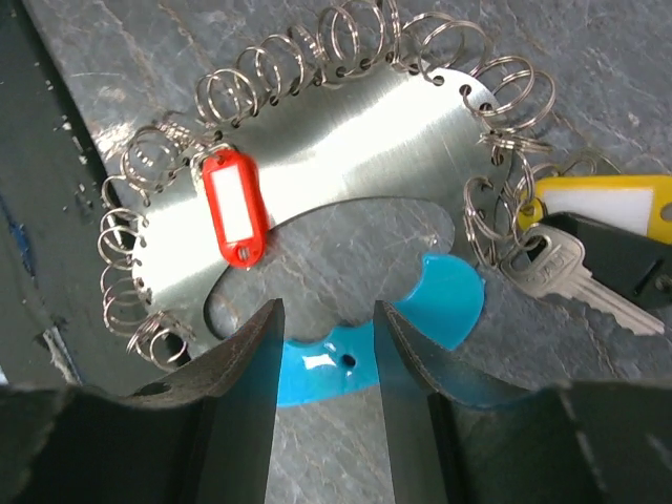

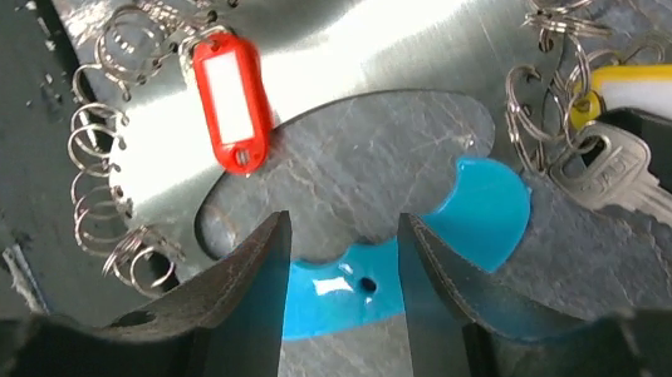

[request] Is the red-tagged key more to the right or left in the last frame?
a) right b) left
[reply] b)
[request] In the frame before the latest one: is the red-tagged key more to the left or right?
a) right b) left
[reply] b)
